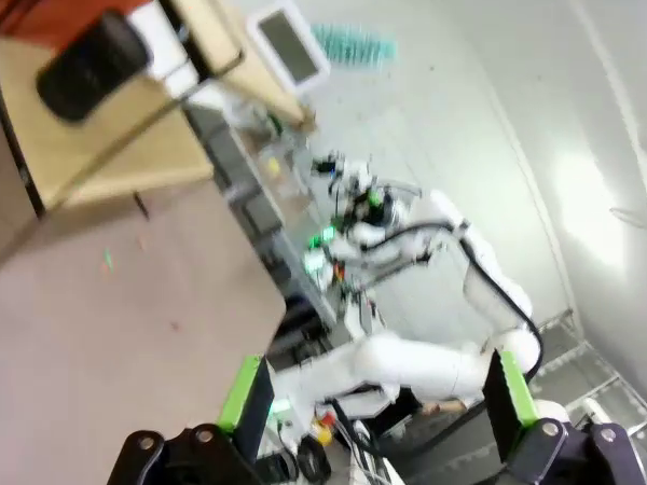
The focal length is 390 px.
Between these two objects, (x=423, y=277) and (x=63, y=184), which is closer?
(x=63, y=184)

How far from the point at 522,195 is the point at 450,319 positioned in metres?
1.398

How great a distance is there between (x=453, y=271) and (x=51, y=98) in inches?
143.86

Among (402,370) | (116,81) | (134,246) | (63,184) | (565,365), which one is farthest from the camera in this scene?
(565,365)

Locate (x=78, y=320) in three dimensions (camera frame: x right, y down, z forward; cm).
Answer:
(-30.5, 9.5, 41.4)

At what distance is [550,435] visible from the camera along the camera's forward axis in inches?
3.28

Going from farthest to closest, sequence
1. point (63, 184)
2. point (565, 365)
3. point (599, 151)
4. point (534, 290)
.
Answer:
point (534, 290) → point (565, 365) → point (599, 151) → point (63, 184)

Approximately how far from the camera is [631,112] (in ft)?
4.873

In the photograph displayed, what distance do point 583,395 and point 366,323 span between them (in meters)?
1.982

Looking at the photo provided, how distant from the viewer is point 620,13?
116.7 cm

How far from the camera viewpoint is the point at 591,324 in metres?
3.088

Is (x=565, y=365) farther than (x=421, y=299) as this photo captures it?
No

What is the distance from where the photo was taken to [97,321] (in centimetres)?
44.4

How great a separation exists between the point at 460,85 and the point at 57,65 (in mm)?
3496

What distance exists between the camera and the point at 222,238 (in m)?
0.932

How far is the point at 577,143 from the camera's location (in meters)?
2.219

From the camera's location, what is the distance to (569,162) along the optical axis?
8.015 feet

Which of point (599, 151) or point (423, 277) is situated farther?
point (423, 277)

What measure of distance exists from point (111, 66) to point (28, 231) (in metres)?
0.258

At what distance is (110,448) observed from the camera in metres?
0.357

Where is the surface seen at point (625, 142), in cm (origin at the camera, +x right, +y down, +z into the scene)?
(169.0, -57.4, 168.3)

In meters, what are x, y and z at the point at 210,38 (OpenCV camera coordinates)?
(-0.073, -0.133, 0.225)

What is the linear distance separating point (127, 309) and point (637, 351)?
335.5 centimetres
